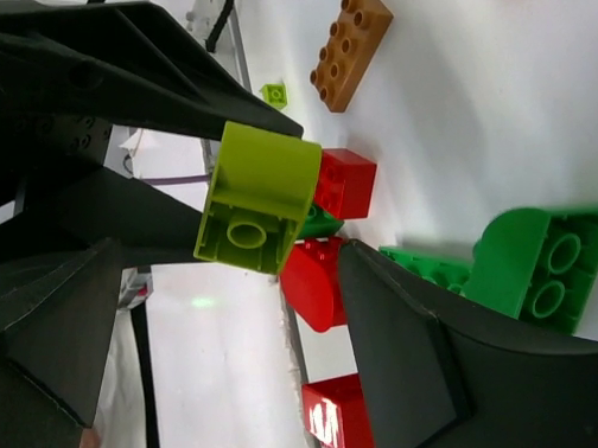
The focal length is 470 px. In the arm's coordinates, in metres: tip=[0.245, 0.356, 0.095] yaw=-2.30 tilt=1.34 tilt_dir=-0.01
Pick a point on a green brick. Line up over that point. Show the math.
Green brick: pixel (259, 199)
Going straight down, the gripper lands at: (288, 244)
Offset right in the image ≈ 0.004 m
Offset up in the image ≈ 0.016 m
Image right, in the arm's axes = (cos(yaw), sin(yaw)) = (cos(-2.30), sin(-2.30)) = (-0.666, -0.746)
Image up, in the arm's axes = (-sin(yaw), cos(yaw)) = (0.746, -0.666)
Move = offset right * image right + offset up * image up = 0.004 * (-0.666, -0.746) + 0.016 * (0.746, -0.666) = (0.009, -0.014) m
New position = tip + move = (0.245, 0.356) + (0.009, -0.014) = (0.254, 0.342) m
Distance to move = sqrt(0.009^2 + (-0.014)^2) = 0.017 m
Already lined up (within 0.02 m)? 0.017 < 0.02, so yes
